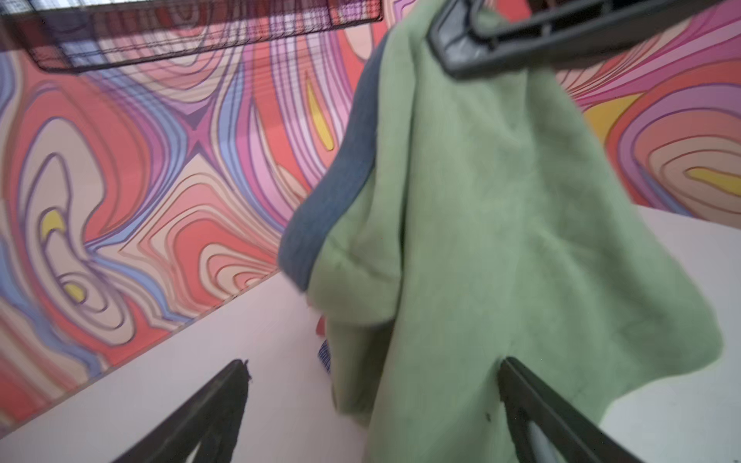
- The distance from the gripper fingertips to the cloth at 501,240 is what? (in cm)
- roughly 6.5 cm
